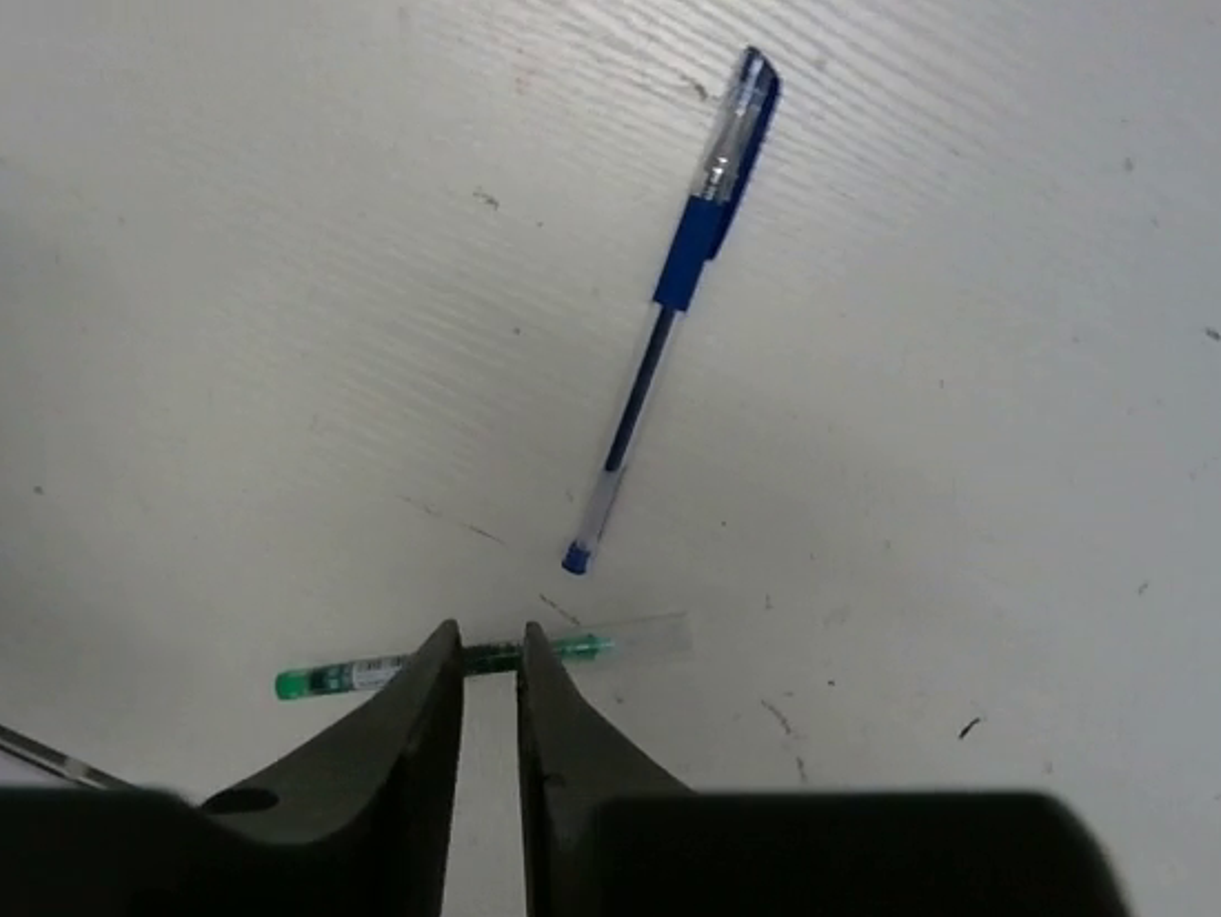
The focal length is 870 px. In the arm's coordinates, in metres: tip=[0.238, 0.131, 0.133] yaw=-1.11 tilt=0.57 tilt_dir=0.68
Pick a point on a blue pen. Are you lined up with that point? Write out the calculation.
Blue pen: at (744, 114)
Where the gripper would land: (561, 468)
Error right in the picture ≈ 0.046 m
Error up in the picture ≈ 0.097 m
Picture right, in the arm's axes = (cos(yaw), sin(yaw)) = (cos(-1.11), sin(-1.11)) = (0.445, -0.896)
Picture up, in the arm's axes = (-sin(yaw), cos(yaw)) = (0.896, 0.445)
Move = error right * picture right + error up * picture up = 0.046 * (0.445, -0.896) + 0.097 * (0.896, 0.445) = (0.107, 0.002) m
New position = tip + move = (0.238, 0.131) + (0.107, 0.002) = (0.345, 0.133) m
Length of the move = sqrt(0.107^2 + 0.002^2) = 0.107 m
Lined up (within 0.02 m)? 0.107 >= 0.02, so no
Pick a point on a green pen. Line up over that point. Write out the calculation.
Green pen: at (656, 636)
Where the gripper would land: (561, 468)
Error right in the picture ≈ 0.032 m
Error up in the picture ≈ -0.055 m
Picture right, in the arm's axes = (cos(yaw), sin(yaw)) = (cos(-1.11), sin(-1.11)) = (0.445, -0.896)
Picture up, in the arm's axes = (-sin(yaw), cos(yaw)) = (0.896, 0.445)
Move = error right * picture right + error up * picture up = 0.032 * (0.445, -0.896) + (-0.055) * (0.896, 0.445) = (-0.035, -0.053) m
New position = tip + move = (0.238, 0.131) + (-0.035, -0.053) = (0.203, 0.078) m
Length of the move = sqrt((-0.035)^2 + (-0.053)^2) = 0.064 m
Lined up to begin with (within 0.02 m)? 0.064 >= 0.02, so no
